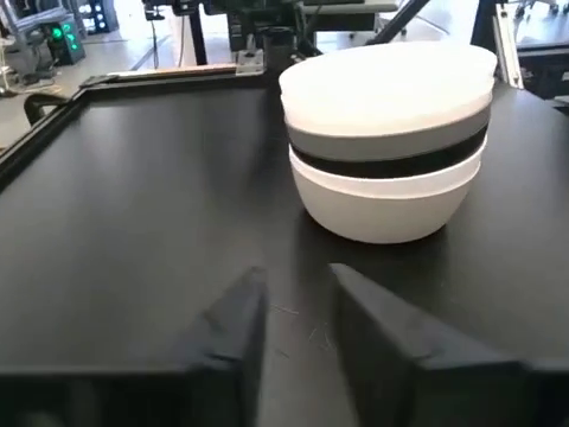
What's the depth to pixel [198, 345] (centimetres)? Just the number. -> 6.1
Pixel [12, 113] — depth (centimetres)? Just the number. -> 325.4
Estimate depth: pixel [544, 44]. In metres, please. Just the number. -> 0.764
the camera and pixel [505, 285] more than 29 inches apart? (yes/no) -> no
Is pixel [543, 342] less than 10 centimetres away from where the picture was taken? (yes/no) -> no
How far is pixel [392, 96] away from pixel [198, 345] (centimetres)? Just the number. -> 23.1
